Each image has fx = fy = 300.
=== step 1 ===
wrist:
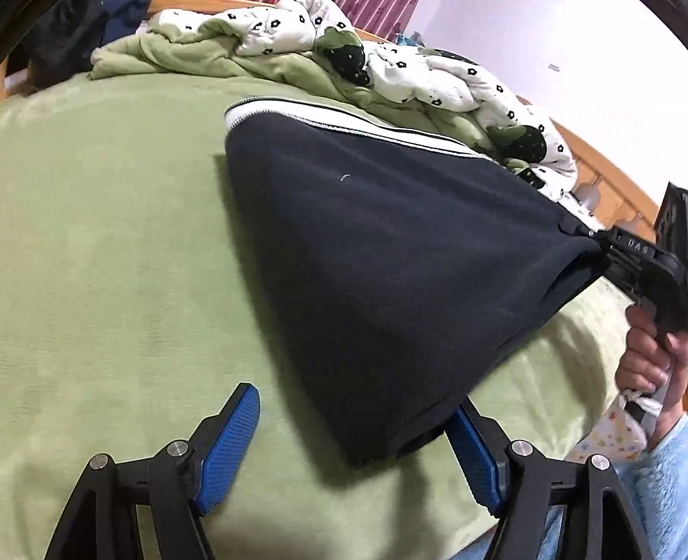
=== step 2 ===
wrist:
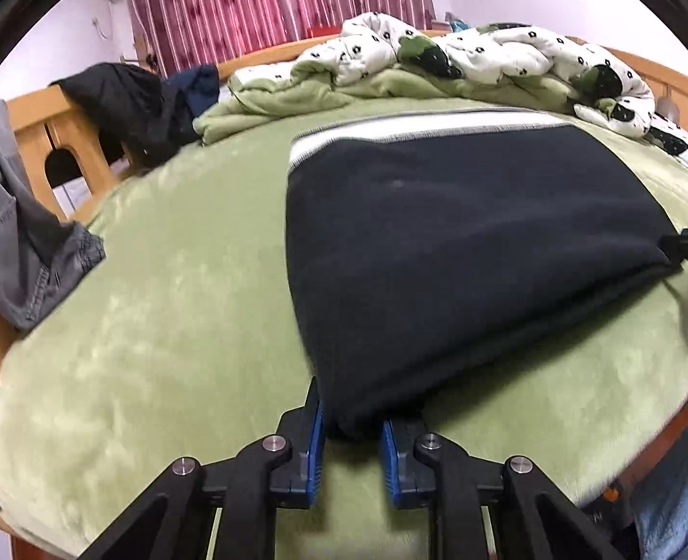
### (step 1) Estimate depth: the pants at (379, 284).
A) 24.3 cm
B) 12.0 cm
B

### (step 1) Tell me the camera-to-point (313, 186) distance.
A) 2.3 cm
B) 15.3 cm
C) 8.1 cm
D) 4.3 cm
B

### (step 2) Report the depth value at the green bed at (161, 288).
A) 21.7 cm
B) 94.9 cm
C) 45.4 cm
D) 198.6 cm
A

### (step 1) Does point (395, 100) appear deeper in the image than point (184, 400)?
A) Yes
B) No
A

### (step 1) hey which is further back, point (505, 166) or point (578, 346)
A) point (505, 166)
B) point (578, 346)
A

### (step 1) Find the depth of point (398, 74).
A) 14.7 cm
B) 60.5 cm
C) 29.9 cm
B

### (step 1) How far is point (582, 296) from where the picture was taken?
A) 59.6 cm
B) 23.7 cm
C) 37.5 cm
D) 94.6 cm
C

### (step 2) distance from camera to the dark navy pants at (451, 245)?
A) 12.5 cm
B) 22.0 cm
A

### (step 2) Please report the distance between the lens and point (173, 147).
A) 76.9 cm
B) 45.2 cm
A

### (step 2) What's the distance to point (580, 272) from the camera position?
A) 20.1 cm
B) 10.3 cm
B

